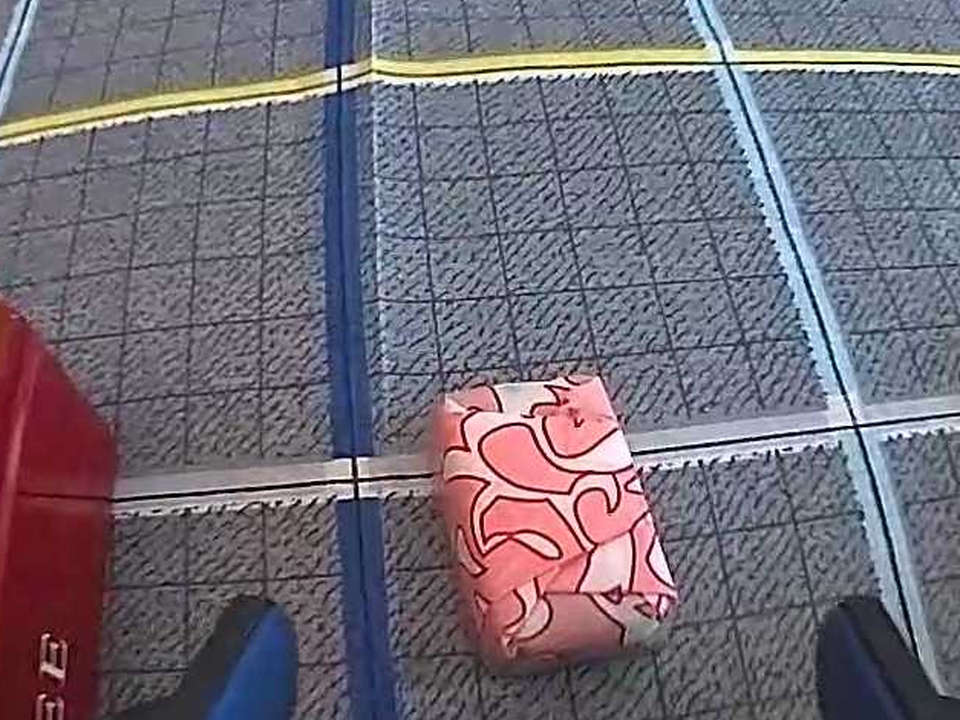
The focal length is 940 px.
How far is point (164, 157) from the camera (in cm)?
21.8
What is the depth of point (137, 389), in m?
0.19
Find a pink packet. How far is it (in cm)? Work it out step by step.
Location: (553, 538)
Edge pixels: (516, 382), (583, 659)
Span in pixels = √((583 - 516)² + (659 - 382)²) = 285 px
Real span ≈ 5.0 cm
Depth = focal length × real span / span in pixels = 940 × 5.0 / 285 = 16.5 cm
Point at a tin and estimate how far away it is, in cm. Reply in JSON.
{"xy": [17, 492], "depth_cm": 13.2}
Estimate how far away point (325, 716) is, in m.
0.16
